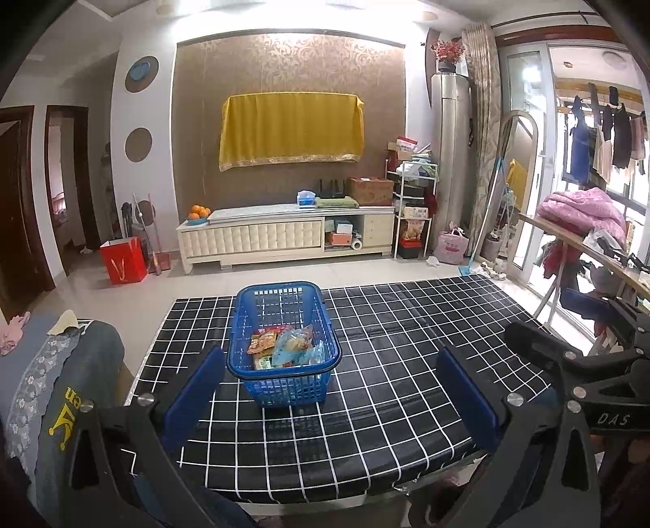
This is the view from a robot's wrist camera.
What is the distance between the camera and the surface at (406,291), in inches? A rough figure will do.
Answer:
30 in.
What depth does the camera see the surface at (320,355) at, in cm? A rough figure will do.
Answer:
43 cm.
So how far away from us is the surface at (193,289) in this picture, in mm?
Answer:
1540 mm.
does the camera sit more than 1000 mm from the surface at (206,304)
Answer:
No.
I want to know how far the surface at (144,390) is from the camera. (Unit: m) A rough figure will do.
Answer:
0.37 m.
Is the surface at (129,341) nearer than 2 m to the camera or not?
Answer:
Yes.
